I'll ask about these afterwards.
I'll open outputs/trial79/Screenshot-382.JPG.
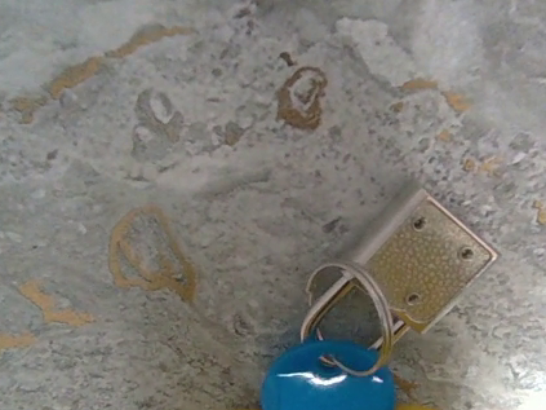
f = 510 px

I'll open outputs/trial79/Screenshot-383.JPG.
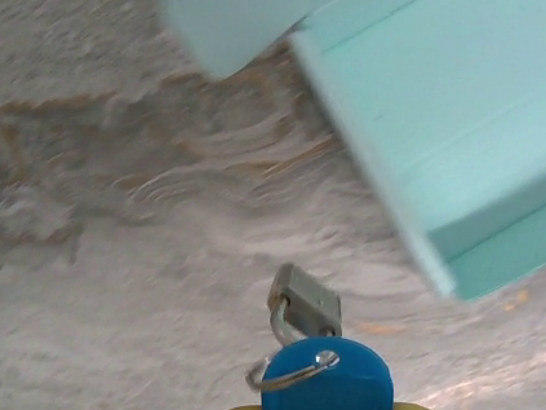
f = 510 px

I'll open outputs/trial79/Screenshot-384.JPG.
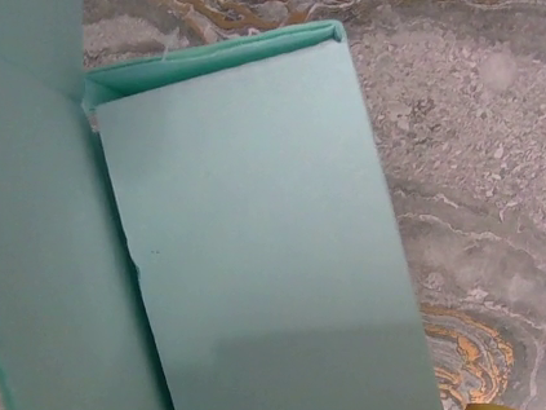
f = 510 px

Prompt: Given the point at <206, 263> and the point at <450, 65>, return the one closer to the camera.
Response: point at <206, 263>

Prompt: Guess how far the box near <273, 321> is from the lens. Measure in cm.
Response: 7.2

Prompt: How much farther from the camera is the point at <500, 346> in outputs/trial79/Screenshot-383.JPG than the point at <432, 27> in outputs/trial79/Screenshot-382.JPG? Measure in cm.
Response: 13.2

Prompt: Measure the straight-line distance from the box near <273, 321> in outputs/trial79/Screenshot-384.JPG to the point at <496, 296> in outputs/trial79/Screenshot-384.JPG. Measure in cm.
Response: 12.3

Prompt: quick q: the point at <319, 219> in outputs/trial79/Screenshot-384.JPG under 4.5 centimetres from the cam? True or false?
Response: false

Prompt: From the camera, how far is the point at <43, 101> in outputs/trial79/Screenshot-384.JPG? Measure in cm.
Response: 6.6

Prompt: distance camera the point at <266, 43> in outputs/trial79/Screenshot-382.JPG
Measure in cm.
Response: 7.2

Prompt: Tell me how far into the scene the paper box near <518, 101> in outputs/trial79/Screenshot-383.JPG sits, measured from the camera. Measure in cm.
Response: 19.9

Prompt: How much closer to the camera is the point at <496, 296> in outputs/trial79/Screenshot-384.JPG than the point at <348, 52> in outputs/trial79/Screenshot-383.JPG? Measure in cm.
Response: 3.8

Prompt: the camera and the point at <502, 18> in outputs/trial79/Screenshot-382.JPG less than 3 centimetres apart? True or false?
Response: false

